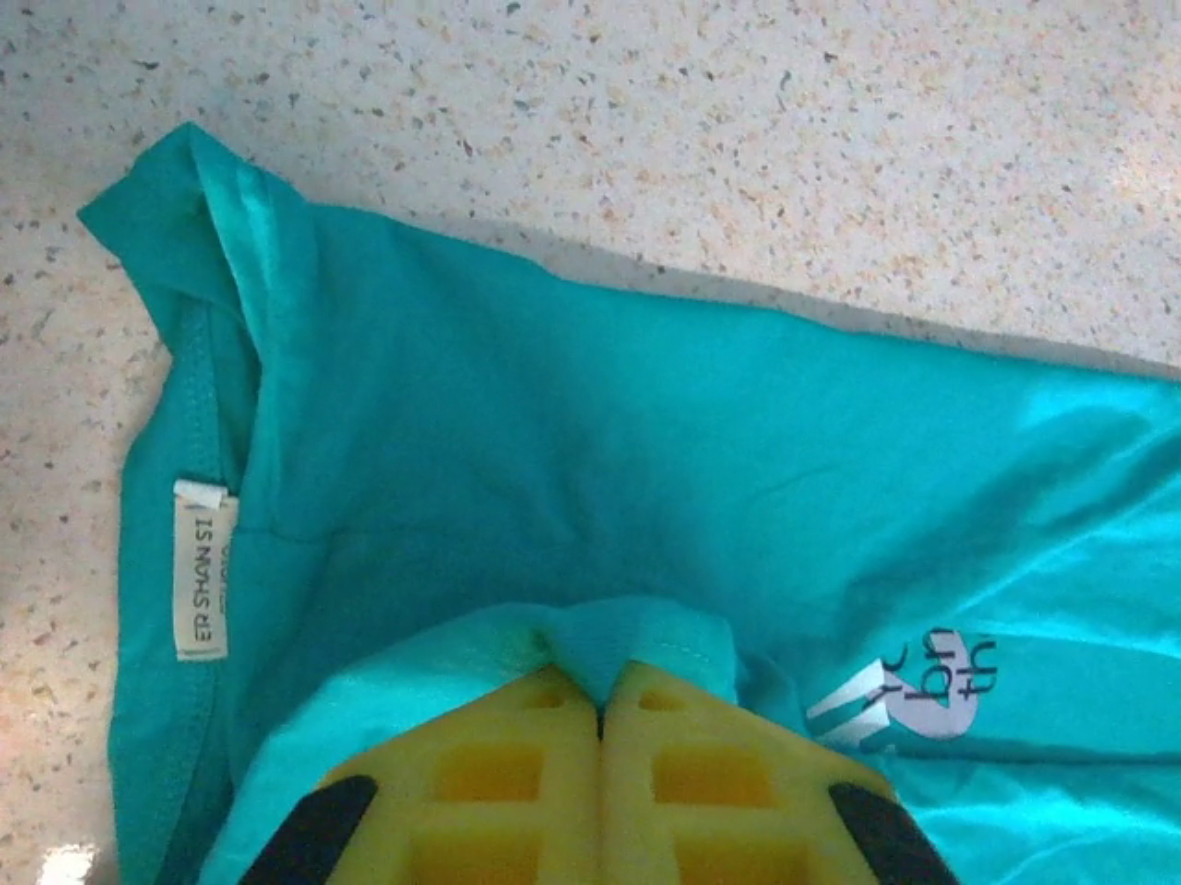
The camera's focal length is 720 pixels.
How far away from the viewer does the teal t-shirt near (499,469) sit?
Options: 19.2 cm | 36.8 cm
19.2 cm

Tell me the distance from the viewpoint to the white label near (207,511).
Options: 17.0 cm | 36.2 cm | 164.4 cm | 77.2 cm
17.0 cm

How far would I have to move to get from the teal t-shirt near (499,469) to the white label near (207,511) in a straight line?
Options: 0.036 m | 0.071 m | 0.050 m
0.071 m

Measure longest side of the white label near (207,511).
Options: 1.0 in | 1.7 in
1.7 in

